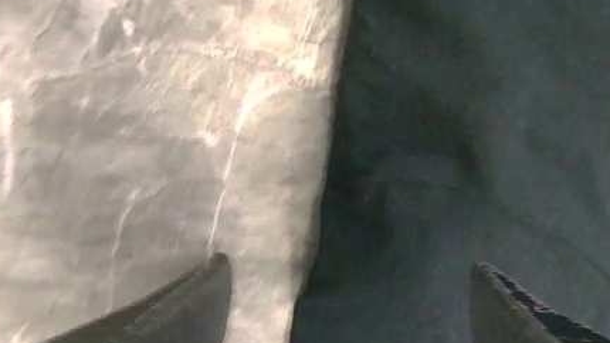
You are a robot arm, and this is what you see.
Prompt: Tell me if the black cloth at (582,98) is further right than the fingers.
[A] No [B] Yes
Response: B

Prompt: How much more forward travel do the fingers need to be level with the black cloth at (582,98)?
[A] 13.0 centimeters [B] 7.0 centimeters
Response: B

